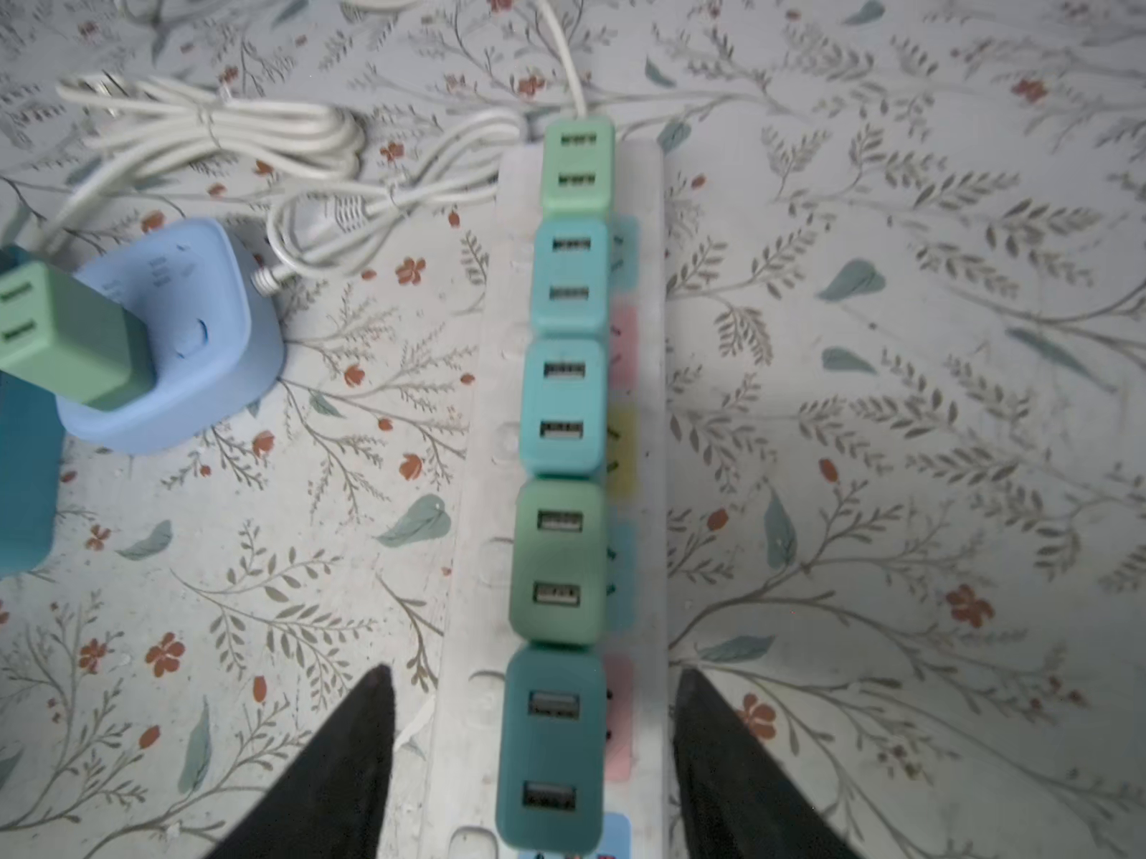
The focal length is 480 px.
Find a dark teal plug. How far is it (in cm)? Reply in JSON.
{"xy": [550, 744], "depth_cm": 11.7}
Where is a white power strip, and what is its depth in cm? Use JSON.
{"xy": [467, 744], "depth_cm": 16.1}
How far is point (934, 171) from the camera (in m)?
0.24
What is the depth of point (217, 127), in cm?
27.3
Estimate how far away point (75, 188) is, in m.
0.31
